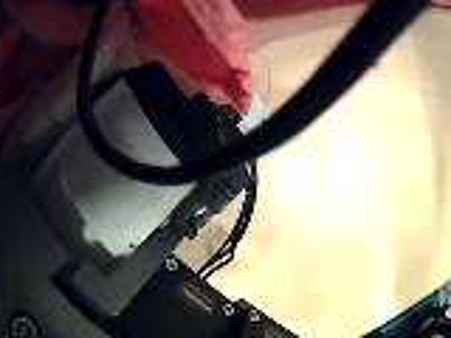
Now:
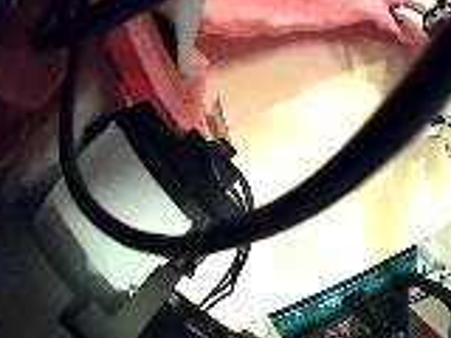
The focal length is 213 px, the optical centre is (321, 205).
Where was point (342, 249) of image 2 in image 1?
[367, 300]
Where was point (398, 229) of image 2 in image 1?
[432, 268]
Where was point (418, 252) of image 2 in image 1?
[442, 291]
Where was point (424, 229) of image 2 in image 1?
out of view
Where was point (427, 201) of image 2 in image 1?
out of view
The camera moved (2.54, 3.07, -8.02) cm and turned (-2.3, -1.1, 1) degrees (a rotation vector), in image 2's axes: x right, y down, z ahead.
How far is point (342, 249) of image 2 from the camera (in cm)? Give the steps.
In image 1: (367, 300)
Lens distortion: too large to triangulate
Estimated depth ≈ 29.7 cm
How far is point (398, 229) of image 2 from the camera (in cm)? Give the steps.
In image 1: (432, 268)
Lens distortion: too large to triangulate
Estimated depth ≈ 32.9 cm
